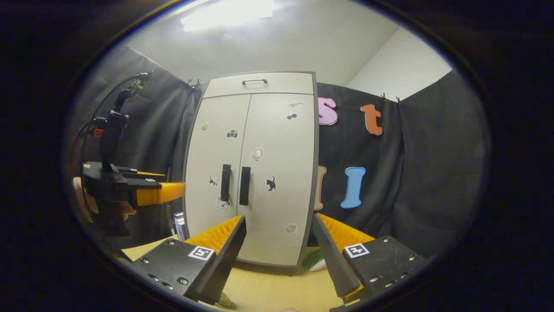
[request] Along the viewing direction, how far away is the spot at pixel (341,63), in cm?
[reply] Somewhere near 150.3 cm.
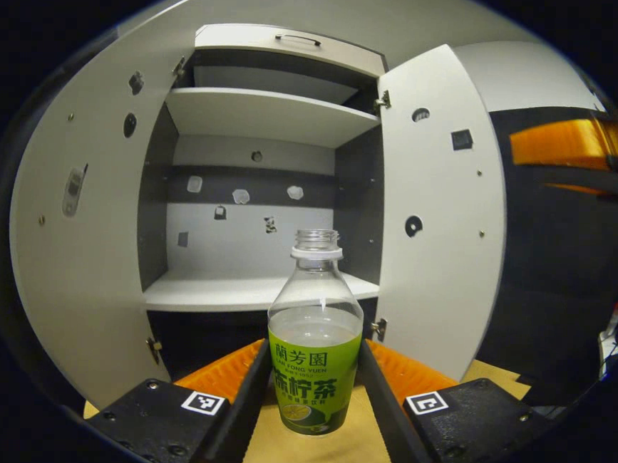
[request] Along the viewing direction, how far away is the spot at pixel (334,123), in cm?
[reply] Somewhere near 50.4 cm.
